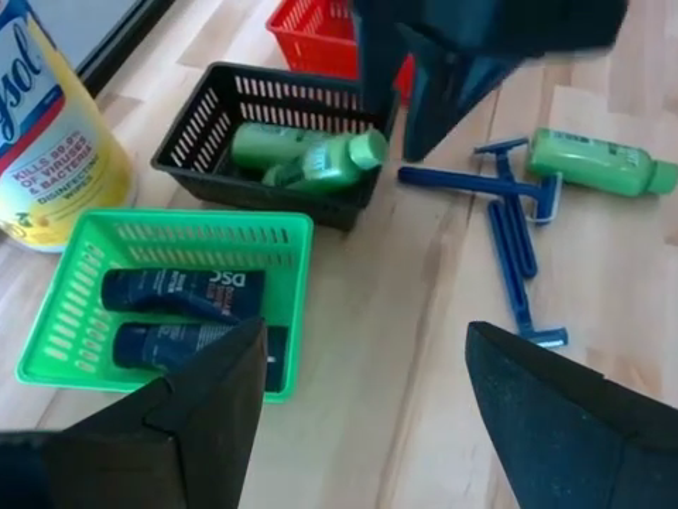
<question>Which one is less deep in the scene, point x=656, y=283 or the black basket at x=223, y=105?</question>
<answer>Of point x=656, y=283 and the black basket at x=223, y=105, nearest the camera position is point x=656, y=283.</answer>
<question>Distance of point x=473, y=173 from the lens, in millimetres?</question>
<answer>From the viewpoint of this photo, point x=473, y=173 is 356 mm away.</answer>
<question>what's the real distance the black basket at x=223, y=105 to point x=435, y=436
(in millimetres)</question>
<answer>The straight-line distance between the black basket at x=223, y=105 and point x=435, y=436 is 296 mm.</answer>
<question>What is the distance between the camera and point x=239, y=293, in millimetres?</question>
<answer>Point x=239, y=293 lies at roughly 305 mm from the camera.</answer>
